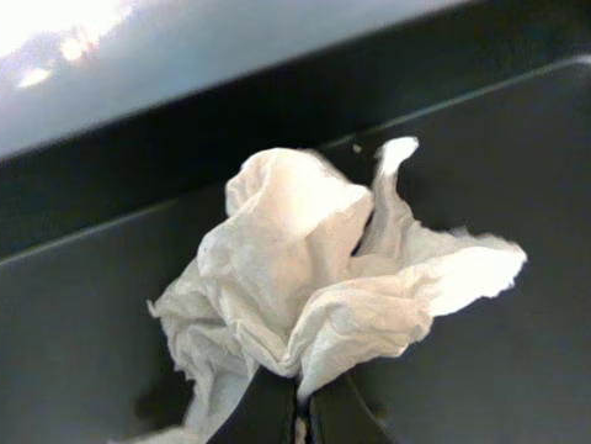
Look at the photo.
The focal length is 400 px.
shallower of the point at <94, 339> and the point at <330, 243>: the point at <330, 243>
the point at <494, 121> vs the point at <233, 384> farther: the point at <494, 121>
distance camera to the point at <202, 169>: 12 cm
